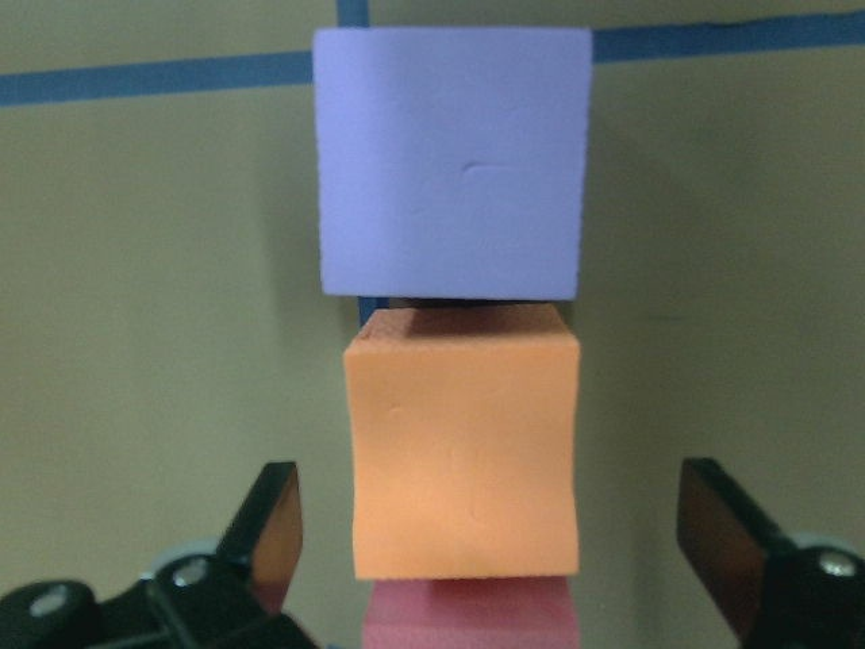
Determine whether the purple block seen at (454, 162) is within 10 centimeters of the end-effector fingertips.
yes
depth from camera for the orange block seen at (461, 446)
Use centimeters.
15.6 centimeters
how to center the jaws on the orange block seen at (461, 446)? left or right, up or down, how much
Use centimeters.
left 0.7 centimeters, up 0.9 centimeters
